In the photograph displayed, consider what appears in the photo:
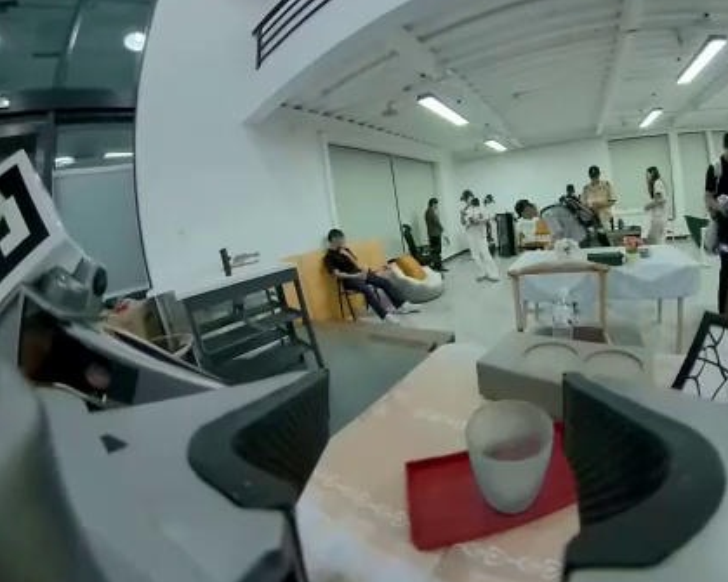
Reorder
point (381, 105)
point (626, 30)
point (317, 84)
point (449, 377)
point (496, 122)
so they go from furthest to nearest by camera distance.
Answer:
point (496, 122), point (381, 105), point (317, 84), point (626, 30), point (449, 377)

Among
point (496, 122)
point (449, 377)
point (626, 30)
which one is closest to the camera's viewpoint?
point (449, 377)

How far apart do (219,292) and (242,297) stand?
21.3 cm

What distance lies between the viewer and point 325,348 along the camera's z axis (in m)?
2.466

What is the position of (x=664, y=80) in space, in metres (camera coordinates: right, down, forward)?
(3.834, -2.721, 1.249)

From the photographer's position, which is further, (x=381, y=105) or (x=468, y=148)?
(x=468, y=148)

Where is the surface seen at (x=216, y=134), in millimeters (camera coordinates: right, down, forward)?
(-1661, -1540, 2459)

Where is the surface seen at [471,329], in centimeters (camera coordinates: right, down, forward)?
(104.8, 41.1, 248.4)

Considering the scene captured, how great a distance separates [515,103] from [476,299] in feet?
9.777

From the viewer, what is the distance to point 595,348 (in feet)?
0.929

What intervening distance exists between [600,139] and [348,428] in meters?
5.723

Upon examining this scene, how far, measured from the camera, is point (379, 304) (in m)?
3.177

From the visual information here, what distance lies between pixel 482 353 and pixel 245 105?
3333 millimetres

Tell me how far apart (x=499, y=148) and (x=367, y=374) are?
4.809 meters

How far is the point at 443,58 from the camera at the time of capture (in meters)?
1.878

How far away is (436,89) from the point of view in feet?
8.055

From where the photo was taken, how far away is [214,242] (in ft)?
8.747

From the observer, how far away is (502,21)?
1.250 m

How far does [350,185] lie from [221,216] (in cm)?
183.7

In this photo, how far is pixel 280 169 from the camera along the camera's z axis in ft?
9.831

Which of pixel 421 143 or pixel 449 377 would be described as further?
pixel 421 143

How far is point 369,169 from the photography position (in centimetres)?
390.5

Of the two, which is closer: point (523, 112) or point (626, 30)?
point (626, 30)
